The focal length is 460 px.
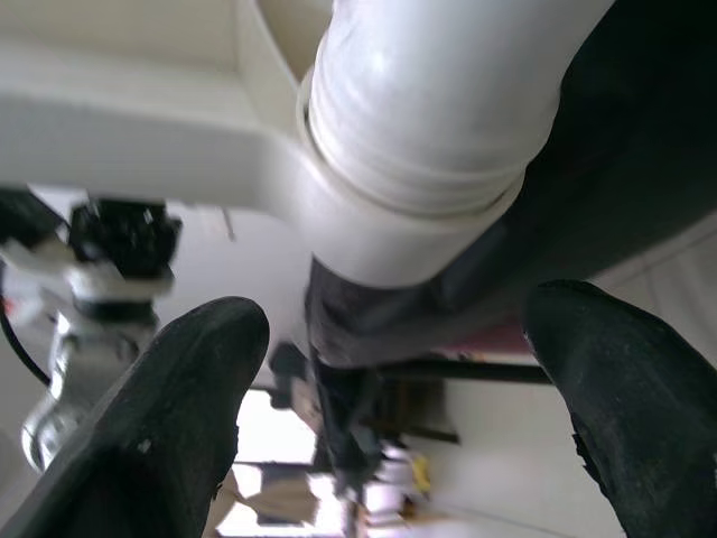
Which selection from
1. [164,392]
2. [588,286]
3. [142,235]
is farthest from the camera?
[142,235]

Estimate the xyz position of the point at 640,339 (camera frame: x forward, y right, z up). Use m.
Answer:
(0.070, 0.044, -0.012)

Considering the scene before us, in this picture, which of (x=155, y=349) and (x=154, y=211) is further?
(x=154, y=211)

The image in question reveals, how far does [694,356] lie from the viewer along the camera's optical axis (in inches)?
2.62

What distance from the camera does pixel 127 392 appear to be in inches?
2.46

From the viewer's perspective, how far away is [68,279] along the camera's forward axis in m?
0.261

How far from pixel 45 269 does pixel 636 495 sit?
0.963 feet

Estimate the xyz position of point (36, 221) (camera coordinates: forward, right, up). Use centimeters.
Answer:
(25.9, -18.6, 2.4)

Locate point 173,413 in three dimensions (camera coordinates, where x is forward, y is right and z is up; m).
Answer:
(0.063, -0.026, -0.021)

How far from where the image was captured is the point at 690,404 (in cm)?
6.1

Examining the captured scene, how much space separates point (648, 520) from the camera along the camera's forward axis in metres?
0.064

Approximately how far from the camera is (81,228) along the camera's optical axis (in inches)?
9.90

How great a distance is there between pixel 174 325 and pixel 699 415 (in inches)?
3.19

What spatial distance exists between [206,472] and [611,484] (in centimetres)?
6.2

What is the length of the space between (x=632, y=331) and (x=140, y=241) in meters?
0.251

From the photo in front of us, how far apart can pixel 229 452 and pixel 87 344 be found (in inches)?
9.62

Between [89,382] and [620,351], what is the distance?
29.6cm

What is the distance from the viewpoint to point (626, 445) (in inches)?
2.68

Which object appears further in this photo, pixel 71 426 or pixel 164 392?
pixel 71 426

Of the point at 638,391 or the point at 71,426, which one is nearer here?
the point at 638,391

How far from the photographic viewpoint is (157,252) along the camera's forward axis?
10.57 inches

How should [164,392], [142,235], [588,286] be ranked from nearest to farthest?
[164,392], [588,286], [142,235]

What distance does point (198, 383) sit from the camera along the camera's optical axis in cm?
7.0
